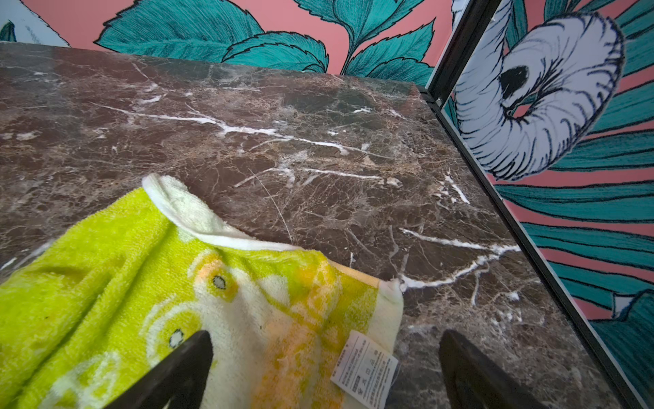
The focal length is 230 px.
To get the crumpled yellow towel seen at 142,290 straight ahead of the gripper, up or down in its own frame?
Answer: down
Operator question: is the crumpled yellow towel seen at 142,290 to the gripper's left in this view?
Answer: yes
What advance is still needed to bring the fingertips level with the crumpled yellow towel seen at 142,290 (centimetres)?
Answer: ~4.7 cm
